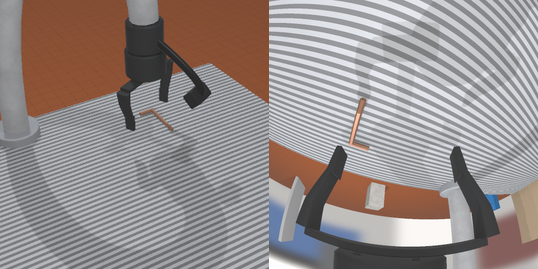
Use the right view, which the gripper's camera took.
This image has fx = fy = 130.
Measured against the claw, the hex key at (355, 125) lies left.
